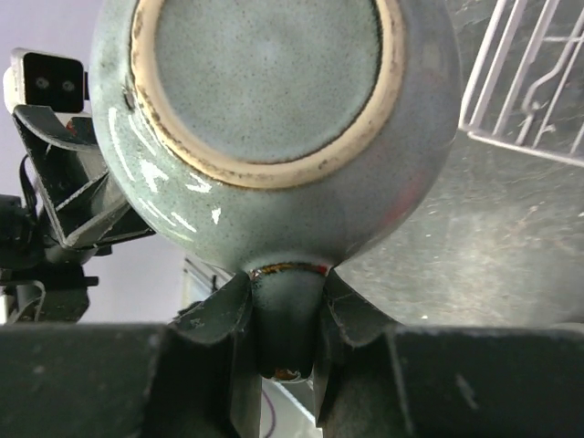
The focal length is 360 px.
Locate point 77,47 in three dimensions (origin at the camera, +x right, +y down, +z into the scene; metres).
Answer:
(-0.378, -0.303, 0.620)

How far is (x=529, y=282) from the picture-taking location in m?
0.336

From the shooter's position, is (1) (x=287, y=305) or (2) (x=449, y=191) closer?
(1) (x=287, y=305)

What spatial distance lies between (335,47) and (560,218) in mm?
343

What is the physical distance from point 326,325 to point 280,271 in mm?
17

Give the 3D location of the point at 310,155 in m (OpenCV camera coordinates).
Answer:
(0.004, -0.012, 0.069)

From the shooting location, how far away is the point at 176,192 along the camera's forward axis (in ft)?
0.243

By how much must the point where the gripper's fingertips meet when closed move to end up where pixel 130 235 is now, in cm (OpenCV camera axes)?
(-11.2, -0.6, 10.2)

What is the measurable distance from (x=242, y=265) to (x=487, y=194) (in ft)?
1.149

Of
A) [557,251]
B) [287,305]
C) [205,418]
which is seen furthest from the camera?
[557,251]

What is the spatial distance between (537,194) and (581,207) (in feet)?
0.115

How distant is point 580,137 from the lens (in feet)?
0.997

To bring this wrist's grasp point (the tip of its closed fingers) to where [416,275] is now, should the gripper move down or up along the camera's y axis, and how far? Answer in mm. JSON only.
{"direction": "down", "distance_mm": 49}

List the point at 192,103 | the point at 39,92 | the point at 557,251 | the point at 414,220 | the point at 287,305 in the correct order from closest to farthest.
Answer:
the point at 192,103
the point at 287,305
the point at 39,92
the point at 557,251
the point at 414,220

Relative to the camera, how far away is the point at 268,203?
0.234 ft

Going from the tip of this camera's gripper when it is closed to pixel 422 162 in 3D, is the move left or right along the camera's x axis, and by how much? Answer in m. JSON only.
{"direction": "right", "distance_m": 0.030}

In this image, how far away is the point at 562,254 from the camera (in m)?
0.317

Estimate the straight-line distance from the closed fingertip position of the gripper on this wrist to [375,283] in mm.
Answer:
346

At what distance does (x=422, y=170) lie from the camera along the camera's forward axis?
7.7cm

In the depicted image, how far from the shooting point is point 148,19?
0.221ft

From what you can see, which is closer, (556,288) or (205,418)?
(205,418)

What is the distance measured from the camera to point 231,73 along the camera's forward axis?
67mm

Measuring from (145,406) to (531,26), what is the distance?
1.404ft

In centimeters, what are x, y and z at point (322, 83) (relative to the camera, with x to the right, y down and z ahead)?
(0.6, -2.6, 6.7)

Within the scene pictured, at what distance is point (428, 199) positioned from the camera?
412mm

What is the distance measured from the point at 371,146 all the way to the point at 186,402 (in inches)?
2.20

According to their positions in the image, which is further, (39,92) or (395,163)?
(39,92)
